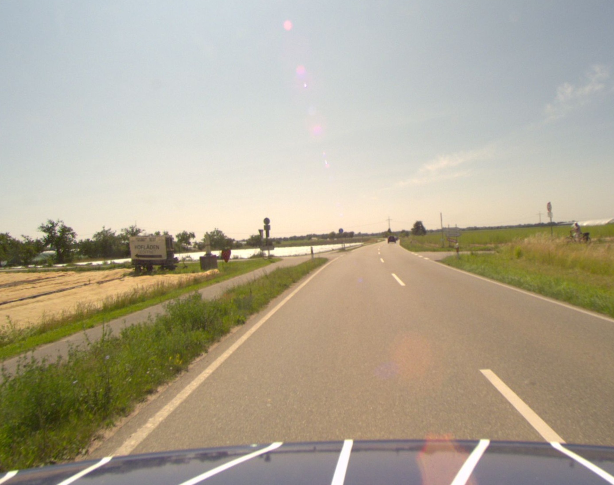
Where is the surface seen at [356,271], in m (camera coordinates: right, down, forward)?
(2.45, 1.31, 18.61)

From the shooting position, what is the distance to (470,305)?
8.84 metres

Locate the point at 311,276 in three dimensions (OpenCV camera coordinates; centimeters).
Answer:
(37, 141, 1699)

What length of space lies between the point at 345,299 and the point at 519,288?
5.10 meters

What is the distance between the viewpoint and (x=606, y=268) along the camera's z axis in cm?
1287

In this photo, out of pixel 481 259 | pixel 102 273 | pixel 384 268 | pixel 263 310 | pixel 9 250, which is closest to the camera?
pixel 263 310

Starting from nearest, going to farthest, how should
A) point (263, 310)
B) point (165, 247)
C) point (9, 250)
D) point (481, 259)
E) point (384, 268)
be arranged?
point (263, 310)
point (384, 268)
point (481, 259)
point (165, 247)
point (9, 250)

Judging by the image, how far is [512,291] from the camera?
1066cm

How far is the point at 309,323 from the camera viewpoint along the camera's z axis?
25.8 feet

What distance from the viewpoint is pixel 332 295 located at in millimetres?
11359

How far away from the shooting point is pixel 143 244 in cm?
3475

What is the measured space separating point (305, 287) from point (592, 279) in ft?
31.5

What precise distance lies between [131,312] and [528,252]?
58.7 feet

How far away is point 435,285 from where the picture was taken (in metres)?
12.5

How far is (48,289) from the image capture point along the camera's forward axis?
2778 cm

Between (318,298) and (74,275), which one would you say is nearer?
(318,298)

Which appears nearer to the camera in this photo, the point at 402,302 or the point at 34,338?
the point at 402,302

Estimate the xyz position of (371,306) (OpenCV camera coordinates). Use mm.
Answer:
(1584, 1474, 9258)

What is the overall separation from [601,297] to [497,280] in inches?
158

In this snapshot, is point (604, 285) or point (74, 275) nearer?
point (604, 285)

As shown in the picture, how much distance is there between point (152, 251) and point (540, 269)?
28.9 m

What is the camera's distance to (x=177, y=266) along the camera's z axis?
3441 centimetres

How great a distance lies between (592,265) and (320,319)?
11.3m
